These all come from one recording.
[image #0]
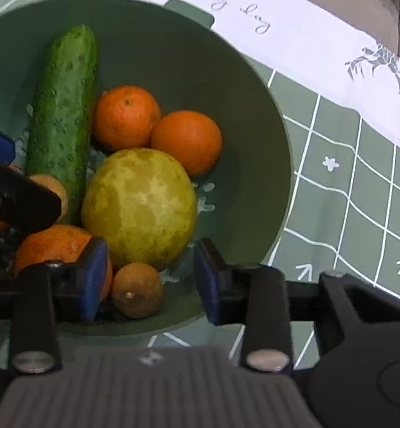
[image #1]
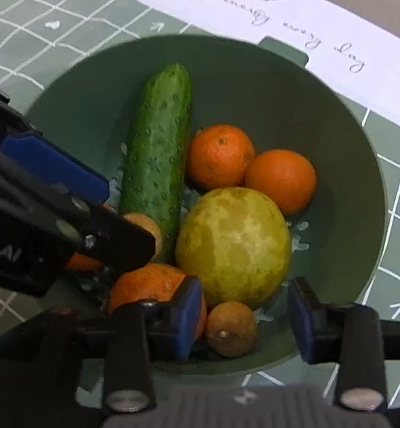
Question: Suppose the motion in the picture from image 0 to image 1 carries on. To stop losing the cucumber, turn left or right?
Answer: Right.

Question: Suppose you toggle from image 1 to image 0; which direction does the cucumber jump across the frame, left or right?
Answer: Left.

